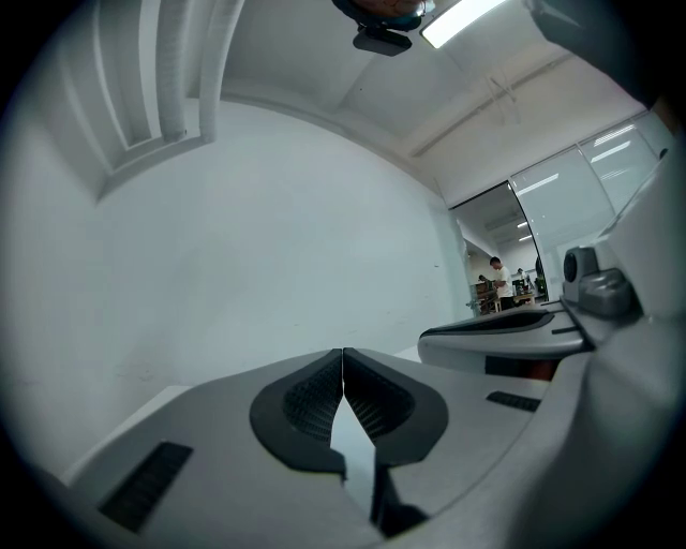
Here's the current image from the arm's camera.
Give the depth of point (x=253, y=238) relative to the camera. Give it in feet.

The depth is 2.0 ft.

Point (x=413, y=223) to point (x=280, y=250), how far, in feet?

About 3.5 ft apart.

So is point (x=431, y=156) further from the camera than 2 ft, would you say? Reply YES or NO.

YES

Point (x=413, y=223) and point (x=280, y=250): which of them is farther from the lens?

Point (x=413, y=223).

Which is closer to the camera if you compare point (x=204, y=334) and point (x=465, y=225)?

Point (x=204, y=334) sits closer.

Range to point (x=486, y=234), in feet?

10.8 ft.

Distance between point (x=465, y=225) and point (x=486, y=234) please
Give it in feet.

Just about 4.4 ft.

